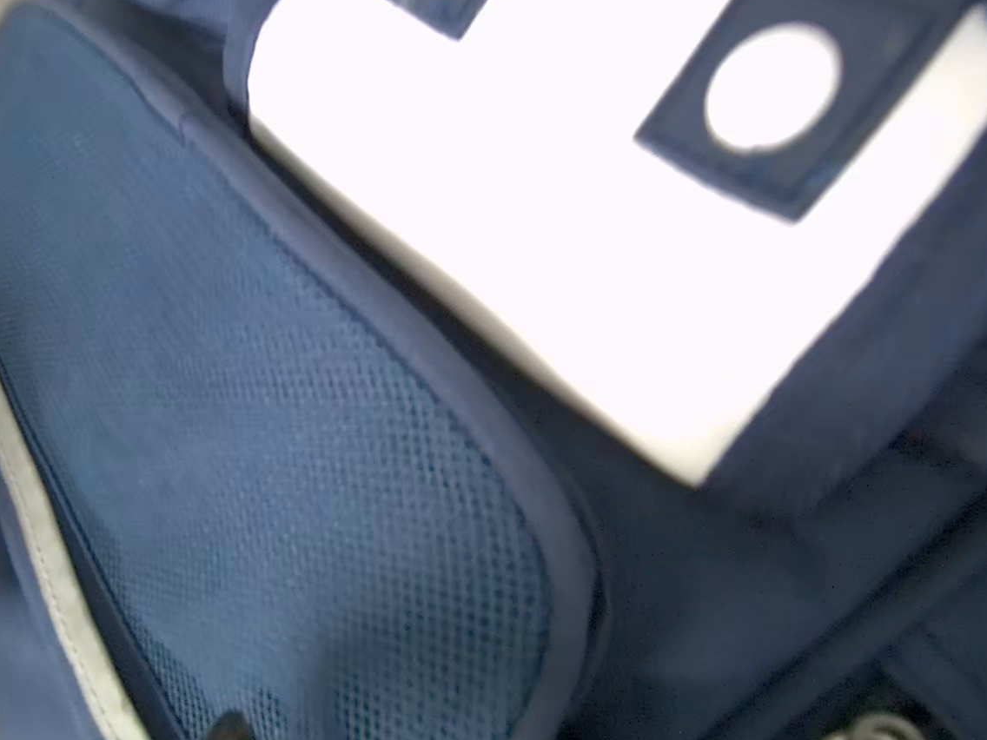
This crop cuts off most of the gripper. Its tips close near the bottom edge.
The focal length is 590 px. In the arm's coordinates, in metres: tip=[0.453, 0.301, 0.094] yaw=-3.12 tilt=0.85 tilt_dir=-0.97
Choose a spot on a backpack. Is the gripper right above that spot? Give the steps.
Backpack: pixel (594, 323)
Going straight down, the gripper lands at: (411, 736)
Error right in the picture ≈ 0.034 m
Error up in the picture ≈ 0.058 m
Picture right, in the arm's axes = (cos(yaw), sin(yaw)) = (cos(-3.12), sin(-3.12)) = (-1.000, -0.022)
Picture up, in the arm's axes = (-sin(yaw), cos(yaw)) = (0.022, -1.000)
Move = error right × picture right + error up × picture up = 0.034 × (-1.000, -0.022) + 0.058 × (0.022, -1.000) = (-0.033, -0.059) m
Goal = tip + move = (0.453, 0.301) + (-0.033, -0.059) = (0.420, 0.242) m
Length of the move = √((-0.033)² + (-0.059)²) = 0.068 m
Lined up (within 0.02 m)? 0.068 ≥ 0.02, so no
